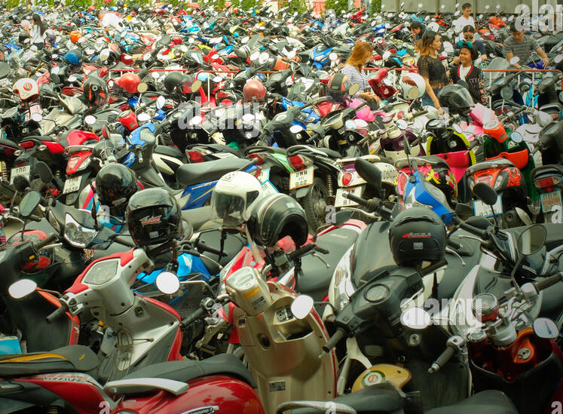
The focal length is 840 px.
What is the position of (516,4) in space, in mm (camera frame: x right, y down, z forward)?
(6757, -5826, 24296)

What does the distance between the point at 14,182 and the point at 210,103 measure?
255cm

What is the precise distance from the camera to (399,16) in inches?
875

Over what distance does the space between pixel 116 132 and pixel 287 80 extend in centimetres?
356

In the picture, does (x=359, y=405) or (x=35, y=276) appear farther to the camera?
(x=35, y=276)

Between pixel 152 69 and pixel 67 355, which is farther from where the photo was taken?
pixel 152 69

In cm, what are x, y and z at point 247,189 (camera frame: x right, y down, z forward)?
(-16, -8, 401)

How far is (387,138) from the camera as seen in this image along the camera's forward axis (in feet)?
23.6

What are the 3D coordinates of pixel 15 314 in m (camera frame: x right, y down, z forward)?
(-1.28, 0.51, 3.97)

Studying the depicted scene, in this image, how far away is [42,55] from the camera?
1464cm

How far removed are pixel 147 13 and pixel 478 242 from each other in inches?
1086

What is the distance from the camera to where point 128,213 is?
3.84 m

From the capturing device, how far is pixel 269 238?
3733 millimetres

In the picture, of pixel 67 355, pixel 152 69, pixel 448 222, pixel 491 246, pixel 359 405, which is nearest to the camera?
pixel 359 405

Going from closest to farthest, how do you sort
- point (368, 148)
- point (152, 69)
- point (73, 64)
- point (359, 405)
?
point (359, 405) → point (368, 148) → point (152, 69) → point (73, 64)

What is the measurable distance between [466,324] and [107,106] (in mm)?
6864

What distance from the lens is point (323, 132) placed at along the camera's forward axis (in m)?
7.54

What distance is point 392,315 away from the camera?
3.16 m

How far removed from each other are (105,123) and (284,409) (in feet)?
17.1

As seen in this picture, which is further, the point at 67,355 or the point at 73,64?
the point at 73,64

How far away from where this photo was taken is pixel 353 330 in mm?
3175

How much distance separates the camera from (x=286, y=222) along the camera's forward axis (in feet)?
12.2

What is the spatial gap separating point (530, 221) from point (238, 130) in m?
2.92
